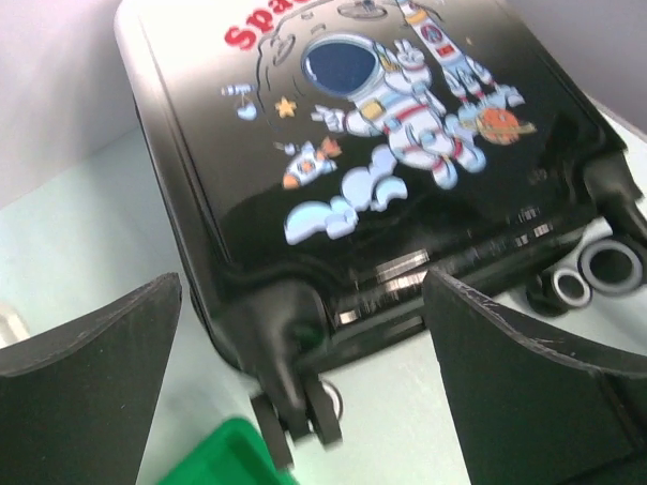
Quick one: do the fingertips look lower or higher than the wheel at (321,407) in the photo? higher
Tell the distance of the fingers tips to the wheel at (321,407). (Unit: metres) approx. 0.172 m
